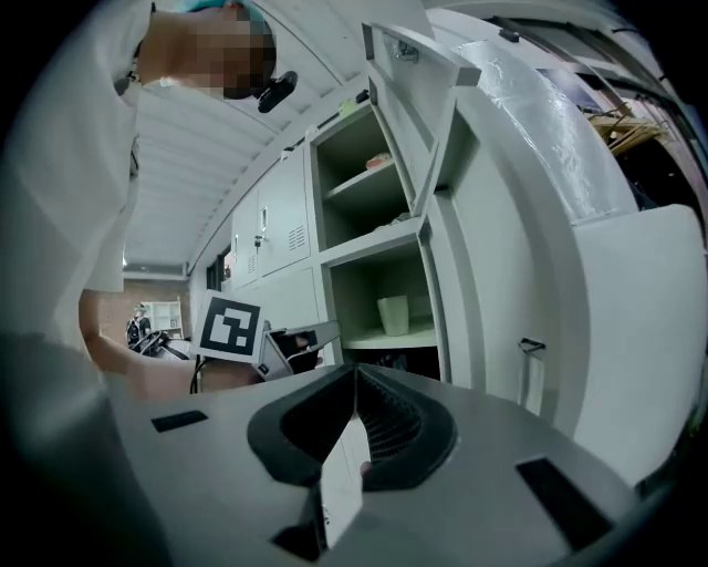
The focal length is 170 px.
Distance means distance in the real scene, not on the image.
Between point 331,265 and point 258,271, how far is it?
335 millimeters.
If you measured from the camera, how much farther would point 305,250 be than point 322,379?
360 millimeters.
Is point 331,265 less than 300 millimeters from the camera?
No.
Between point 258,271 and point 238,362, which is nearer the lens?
Point 238,362.
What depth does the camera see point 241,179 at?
1524 millimeters.
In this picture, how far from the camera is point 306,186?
457 millimeters.
